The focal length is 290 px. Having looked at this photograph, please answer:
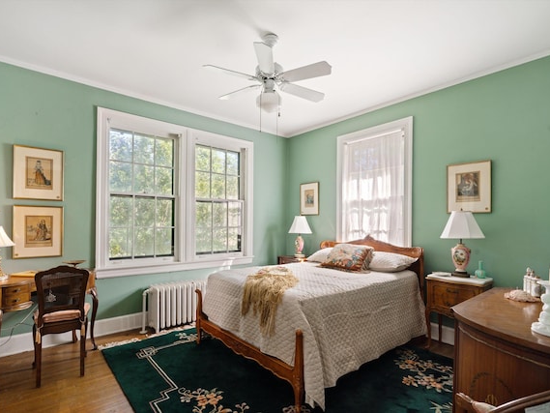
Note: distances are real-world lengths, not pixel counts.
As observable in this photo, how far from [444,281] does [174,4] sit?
3405 millimetres

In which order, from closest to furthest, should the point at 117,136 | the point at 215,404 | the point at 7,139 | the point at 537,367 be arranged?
the point at 537,367, the point at 215,404, the point at 7,139, the point at 117,136

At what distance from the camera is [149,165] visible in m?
3.87

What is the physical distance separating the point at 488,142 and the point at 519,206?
71 cm

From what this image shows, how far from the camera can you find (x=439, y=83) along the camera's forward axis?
134 inches

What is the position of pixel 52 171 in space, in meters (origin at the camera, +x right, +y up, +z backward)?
(-2.38, 0.37, -3.10)

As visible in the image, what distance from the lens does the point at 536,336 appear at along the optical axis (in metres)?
1.42

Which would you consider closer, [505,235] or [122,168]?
[505,235]

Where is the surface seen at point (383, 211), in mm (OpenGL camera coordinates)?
(1452, -66, -3989)

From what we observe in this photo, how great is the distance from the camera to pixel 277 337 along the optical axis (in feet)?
7.26

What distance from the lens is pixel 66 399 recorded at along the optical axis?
216 cm

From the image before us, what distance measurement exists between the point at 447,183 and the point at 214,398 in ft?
10.4

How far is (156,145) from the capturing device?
12.9 feet

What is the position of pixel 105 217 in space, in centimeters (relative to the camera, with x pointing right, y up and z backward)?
(-200, -13, -342)

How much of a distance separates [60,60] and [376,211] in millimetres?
4031

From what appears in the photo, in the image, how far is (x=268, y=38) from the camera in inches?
97.6

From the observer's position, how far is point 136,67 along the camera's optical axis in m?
3.03

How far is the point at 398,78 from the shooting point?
10.8 feet

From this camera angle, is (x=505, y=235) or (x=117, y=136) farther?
(x=117, y=136)

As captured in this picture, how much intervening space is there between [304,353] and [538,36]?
10.5ft

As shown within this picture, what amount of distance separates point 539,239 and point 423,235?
1.05 m

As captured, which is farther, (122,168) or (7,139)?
(122,168)

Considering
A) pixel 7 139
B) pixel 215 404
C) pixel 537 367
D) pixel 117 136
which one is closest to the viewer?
pixel 537 367
